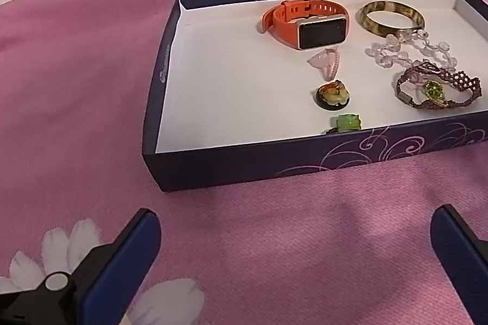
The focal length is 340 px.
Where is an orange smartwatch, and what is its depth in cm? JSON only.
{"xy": [311, 23], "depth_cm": 25.1}
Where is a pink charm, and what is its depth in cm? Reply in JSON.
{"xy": [325, 59], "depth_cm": 24.7}
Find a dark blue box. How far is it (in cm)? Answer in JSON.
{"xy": [217, 79], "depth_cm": 23.7}
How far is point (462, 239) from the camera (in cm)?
8.3
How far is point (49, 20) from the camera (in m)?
0.32
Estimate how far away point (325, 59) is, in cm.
24.7
